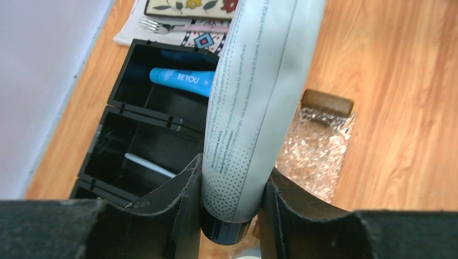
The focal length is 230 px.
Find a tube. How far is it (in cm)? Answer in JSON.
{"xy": [264, 62], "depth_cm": 7.6}
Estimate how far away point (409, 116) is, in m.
0.328
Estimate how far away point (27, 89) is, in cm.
45.0
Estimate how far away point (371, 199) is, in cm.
31.7
